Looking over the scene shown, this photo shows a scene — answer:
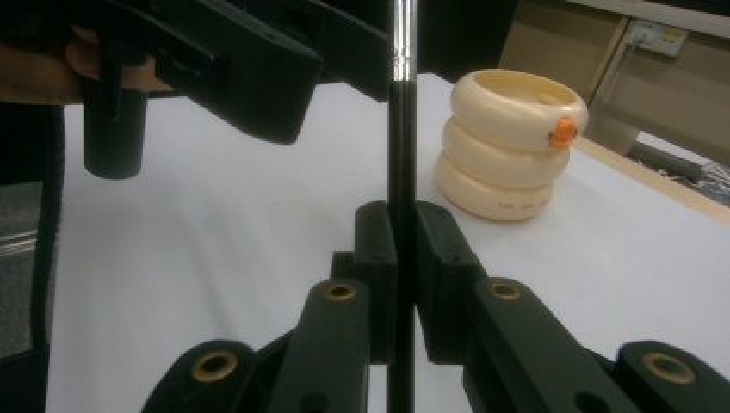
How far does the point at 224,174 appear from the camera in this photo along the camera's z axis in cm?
32.2

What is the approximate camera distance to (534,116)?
25.2 centimetres

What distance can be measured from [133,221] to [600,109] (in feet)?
5.493

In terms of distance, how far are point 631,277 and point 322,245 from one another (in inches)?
8.88

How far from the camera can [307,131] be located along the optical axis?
403mm

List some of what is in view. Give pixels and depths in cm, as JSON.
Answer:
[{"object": "handle", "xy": [400, 198], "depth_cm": 8.6}]

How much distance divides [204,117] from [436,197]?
0.856ft

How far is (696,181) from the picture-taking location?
183.0 cm

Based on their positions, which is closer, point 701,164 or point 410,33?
point 410,33

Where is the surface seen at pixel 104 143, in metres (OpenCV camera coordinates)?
(-0.128, -0.031, 0.183)

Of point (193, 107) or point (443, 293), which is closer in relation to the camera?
point (443, 293)

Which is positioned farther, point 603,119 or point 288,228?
point 603,119

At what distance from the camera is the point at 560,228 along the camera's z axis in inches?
12.25

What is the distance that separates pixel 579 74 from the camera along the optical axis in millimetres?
1474

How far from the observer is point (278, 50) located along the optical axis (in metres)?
0.080

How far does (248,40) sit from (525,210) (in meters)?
0.266

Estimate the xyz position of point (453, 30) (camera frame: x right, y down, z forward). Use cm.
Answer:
(27.0, -53.4, 112.7)

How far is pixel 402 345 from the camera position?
0.086 m
